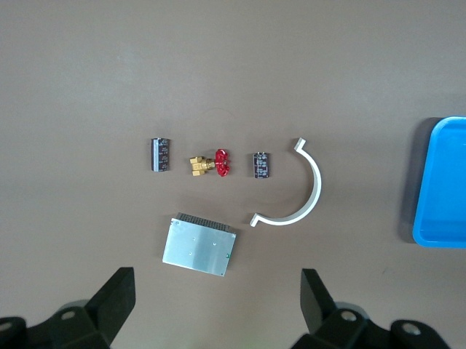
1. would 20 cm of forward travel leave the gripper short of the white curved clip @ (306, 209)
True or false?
true
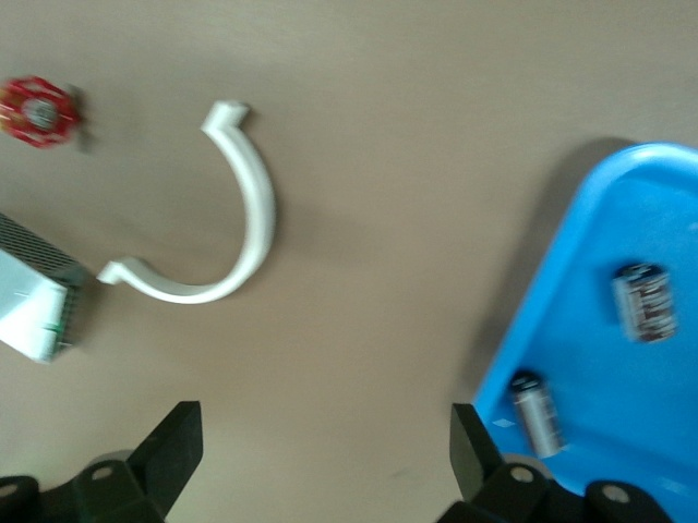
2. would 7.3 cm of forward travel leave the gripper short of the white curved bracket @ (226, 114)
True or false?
true
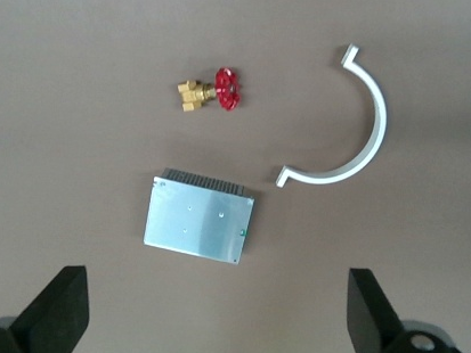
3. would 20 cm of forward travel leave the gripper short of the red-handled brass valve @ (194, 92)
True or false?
true
